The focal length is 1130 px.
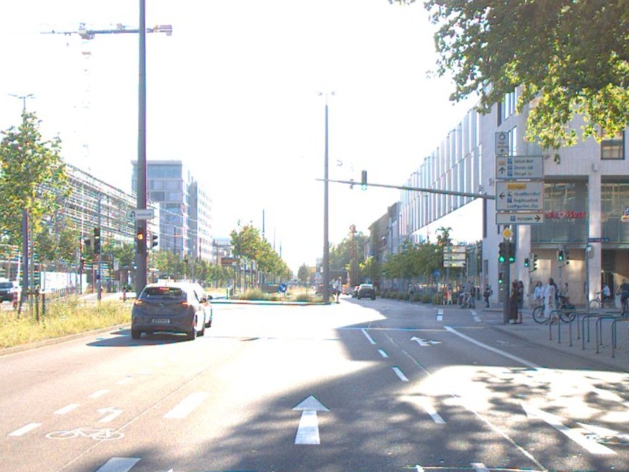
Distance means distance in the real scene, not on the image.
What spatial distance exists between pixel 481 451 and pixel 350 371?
1025 cm

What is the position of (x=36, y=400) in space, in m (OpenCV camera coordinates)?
(-3.58, 2.02, 14.66)

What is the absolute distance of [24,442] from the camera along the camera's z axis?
436 inches

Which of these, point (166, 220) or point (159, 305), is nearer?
point (159, 305)

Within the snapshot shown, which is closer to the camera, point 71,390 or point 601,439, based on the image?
point 601,439

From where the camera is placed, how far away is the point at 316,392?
649 inches

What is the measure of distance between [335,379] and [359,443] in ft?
24.8

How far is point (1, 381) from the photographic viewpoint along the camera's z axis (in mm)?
17380

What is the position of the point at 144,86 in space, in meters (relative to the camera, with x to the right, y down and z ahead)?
(-7.11, -5.95, 48.14)

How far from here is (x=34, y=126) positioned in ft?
107

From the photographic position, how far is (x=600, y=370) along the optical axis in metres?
22.8

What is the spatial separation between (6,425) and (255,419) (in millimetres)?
2758

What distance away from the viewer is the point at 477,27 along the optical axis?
80.7ft

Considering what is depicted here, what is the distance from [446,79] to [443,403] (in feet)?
38.6

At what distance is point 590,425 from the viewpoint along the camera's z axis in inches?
526

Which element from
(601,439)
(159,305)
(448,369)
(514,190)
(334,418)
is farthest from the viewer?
(514,190)

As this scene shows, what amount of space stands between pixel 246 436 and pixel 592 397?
741 cm

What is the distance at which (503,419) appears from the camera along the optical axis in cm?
1362

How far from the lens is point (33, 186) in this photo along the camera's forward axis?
32.6 m

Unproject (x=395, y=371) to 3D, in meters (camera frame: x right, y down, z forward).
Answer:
(1.51, 2.40, 20.98)

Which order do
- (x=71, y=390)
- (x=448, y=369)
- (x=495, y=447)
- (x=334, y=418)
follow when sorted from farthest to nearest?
(x=448, y=369) → (x=71, y=390) → (x=334, y=418) → (x=495, y=447)

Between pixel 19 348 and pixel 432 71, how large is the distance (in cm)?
1070

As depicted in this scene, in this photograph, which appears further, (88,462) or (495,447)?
(495,447)
